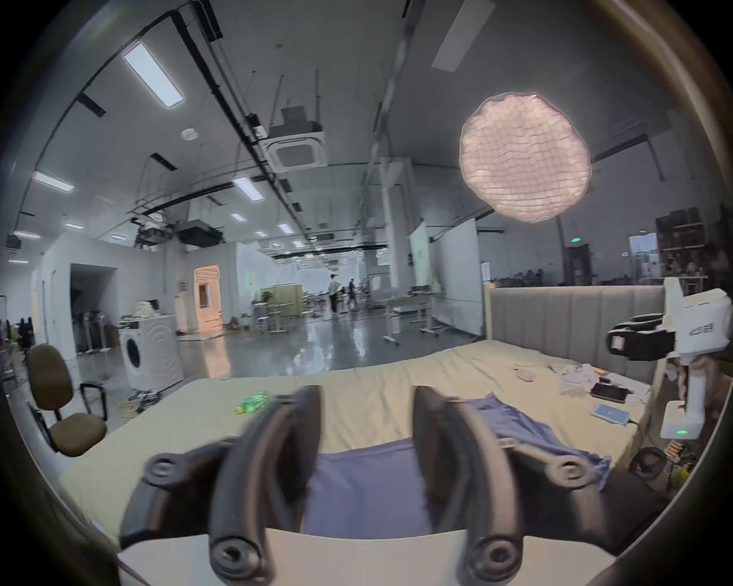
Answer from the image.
Measured in 3D, the distance from the surface at (242, 390) to the bottle at pixel (254, 400) is 0.25 m.
The surface at (519, 193) sits 1.08 m from the camera.
The surface at (276, 247) and the bottle at pixel (254, 400) differ in depth, and the closer of them is the bottle at pixel (254, 400).
The photo places the surface at (389, 171) at a depth of 4.39 m.
